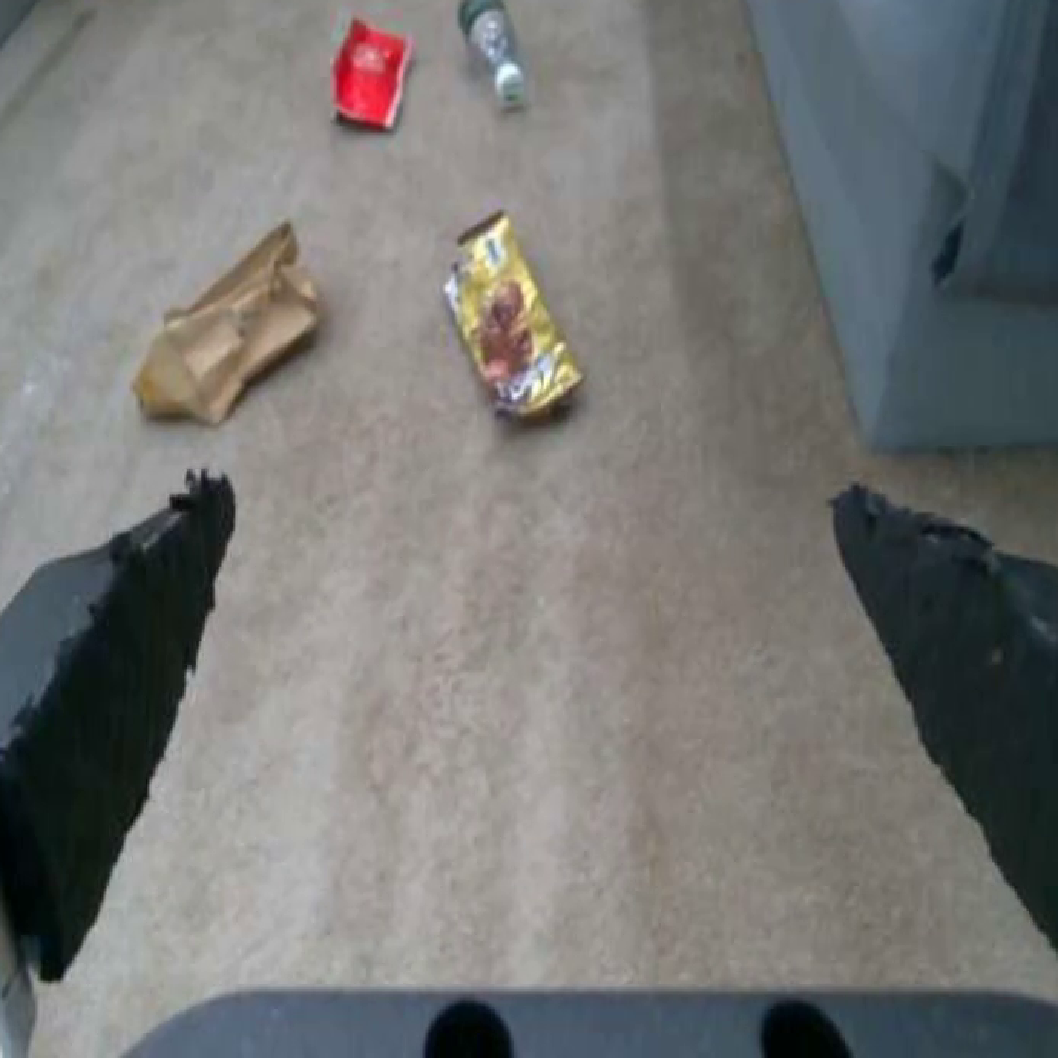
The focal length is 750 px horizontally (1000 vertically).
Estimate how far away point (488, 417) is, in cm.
61.2
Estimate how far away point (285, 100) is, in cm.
101.0
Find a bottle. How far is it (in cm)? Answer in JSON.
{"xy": [485, 20], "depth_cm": 89.6}
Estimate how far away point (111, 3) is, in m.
1.36
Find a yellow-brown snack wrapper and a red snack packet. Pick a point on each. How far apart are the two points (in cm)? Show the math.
Yellow-brown snack wrapper: at (514, 342), depth ≈ 63.8 cm
Red snack packet: at (371, 63), depth ≈ 93.6 cm
Offset in the image plane ≈ 35.4 cm
Depth offset = 93.6 - 63.8 = 29.8 cm
Straight-line distance = sqrt(offset in the image plane^2 + depth offset^2) = sqrt(35.4^2 + 29.8^2) = 46.3 cm
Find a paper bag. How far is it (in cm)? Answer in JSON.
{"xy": [213, 347], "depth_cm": 66.3}
